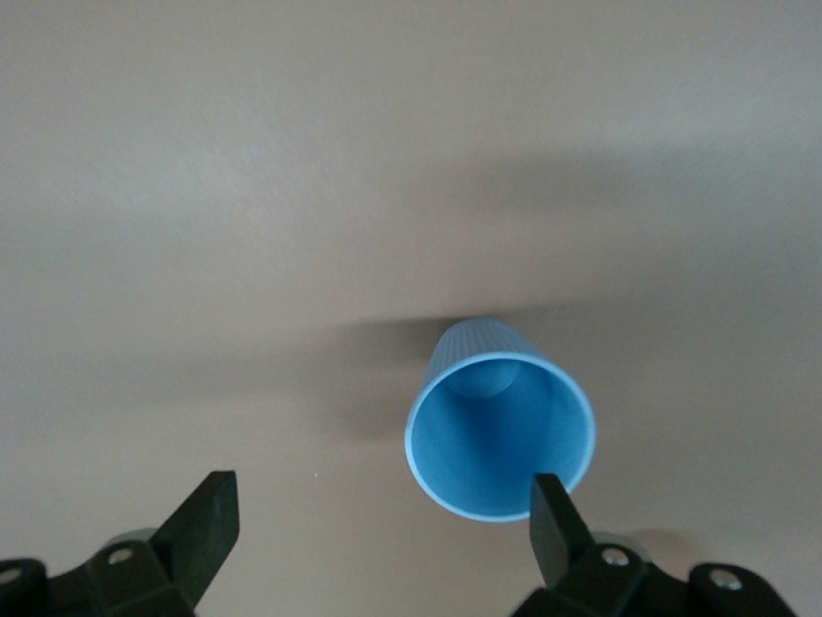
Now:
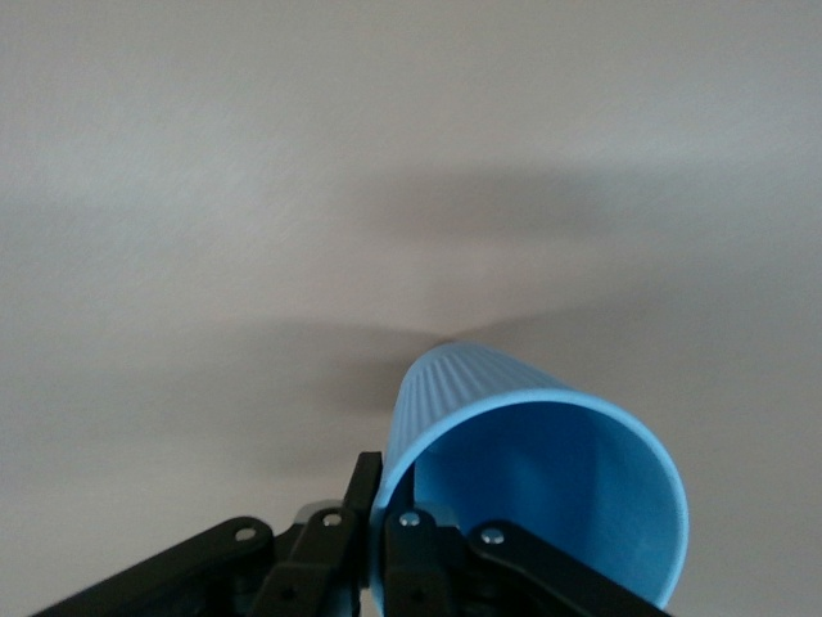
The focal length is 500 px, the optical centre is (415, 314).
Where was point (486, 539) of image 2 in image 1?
on the gripper
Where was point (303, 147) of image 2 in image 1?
[394, 147]
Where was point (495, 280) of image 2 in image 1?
[543, 244]
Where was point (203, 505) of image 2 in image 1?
[319, 429]
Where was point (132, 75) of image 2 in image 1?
[269, 102]
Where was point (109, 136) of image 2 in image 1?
[252, 148]
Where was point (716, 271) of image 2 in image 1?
[723, 230]
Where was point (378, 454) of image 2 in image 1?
on the gripper
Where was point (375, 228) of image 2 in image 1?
[449, 207]
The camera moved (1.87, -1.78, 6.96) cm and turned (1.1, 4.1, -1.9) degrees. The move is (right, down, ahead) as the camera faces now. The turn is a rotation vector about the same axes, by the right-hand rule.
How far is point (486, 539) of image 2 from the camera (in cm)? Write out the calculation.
Match in image 1: it moves with the camera, so can't triangulate
Depth by eye ≈ 10.9 cm
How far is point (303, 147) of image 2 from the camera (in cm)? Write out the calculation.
Match in image 1: (394, 147)
Lens distortion: small
Without the rotation = (394, 147) rotated by (-1.1, -4.1, 1.9) degrees = (364, 156)
Shift in x = 364 − 303 = 61 px
Pixels from centre = 364 − 415 = -51 px
Depth = (focal length × move right − pixels from centre × move ahead) / shift = (500 × 1.87 − (-51) × 6.96) / 61 = (935 − (-354.96)) / 61 = 1289.96 / 61 = 21.1 cm
